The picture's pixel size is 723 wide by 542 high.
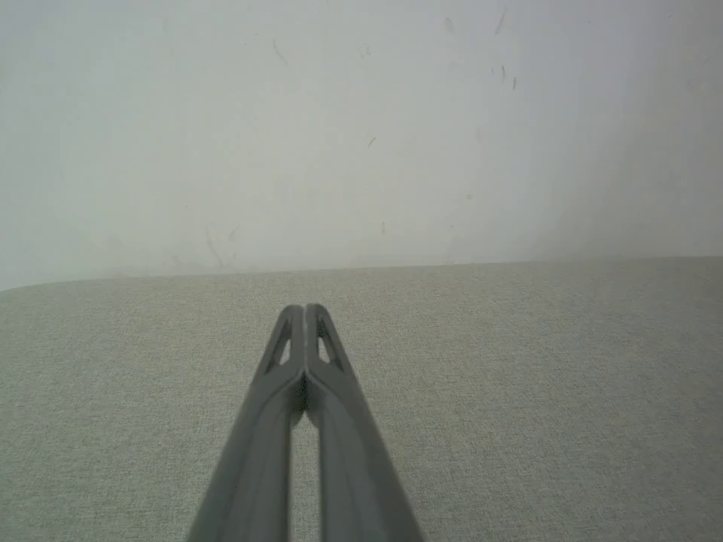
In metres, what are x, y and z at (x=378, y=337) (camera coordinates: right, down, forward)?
(0.014, 0.057, 0.326)

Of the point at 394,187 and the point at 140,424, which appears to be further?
the point at 394,187

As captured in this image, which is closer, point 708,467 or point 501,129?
point 708,467

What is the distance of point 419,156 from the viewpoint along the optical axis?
52.5 centimetres

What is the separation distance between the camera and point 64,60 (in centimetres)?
38.5

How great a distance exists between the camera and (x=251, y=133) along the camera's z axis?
469mm

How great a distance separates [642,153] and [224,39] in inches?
23.77

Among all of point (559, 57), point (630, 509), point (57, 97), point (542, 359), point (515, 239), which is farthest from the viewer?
point (515, 239)

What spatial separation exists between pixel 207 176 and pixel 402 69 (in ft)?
0.947

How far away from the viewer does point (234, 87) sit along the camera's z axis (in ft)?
1.428

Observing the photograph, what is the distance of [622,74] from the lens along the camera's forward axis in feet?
1.667

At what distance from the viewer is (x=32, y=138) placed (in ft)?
1.383

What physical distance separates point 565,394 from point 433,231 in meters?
0.347

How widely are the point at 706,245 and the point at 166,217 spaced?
909 millimetres

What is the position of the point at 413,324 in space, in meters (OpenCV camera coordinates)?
(0.046, 0.048, 0.346)

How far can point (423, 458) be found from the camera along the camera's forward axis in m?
0.233

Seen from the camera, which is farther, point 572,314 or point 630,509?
point 572,314

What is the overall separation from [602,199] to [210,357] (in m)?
0.615

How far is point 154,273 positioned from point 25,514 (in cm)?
41.6

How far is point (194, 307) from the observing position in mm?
363

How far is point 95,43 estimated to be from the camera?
15.06 inches

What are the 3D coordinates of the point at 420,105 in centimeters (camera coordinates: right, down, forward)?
(7.6, -21.5, 48.7)

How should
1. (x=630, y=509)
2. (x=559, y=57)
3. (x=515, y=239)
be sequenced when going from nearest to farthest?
(x=630, y=509)
(x=559, y=57)
(x=515, y=239)
